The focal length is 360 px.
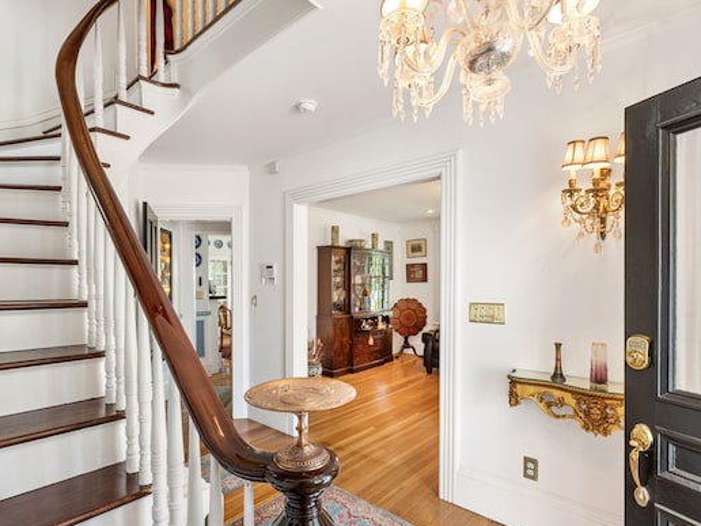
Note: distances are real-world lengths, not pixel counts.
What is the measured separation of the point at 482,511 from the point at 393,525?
53 cm

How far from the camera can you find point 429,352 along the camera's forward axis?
5423 mm

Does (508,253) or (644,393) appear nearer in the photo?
(644,393)

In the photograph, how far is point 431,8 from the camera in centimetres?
154

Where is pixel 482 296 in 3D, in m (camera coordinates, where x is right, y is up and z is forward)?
(0.77, -0.20, 2.15)

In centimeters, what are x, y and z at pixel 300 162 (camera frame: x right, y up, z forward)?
(-45, 89, 320)

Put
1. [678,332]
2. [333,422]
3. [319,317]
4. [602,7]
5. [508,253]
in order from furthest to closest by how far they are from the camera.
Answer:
[319,317] > [333,422] > [508,253] > [602,7] > [678,332]

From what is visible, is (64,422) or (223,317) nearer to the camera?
(64,422)

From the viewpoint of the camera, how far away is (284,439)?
10.3ft

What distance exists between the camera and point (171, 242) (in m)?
4.51

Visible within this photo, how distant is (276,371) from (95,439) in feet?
7.21

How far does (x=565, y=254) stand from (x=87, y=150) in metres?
2.20

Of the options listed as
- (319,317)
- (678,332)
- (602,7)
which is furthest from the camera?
(319,317)

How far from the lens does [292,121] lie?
2.58 metres

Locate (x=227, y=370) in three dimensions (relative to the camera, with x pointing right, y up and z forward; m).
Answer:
(-1.93, -1.67, 5.48)

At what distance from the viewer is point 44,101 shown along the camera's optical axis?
2.79 metres

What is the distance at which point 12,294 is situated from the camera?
160 centimetres

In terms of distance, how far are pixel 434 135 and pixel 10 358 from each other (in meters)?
2.44

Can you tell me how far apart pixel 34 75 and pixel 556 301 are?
4.06m

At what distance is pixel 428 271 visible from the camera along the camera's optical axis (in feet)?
21.5

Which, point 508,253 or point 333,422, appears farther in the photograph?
point 333,422

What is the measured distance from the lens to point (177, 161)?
11.0 ft

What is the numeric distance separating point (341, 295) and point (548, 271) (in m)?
3.71
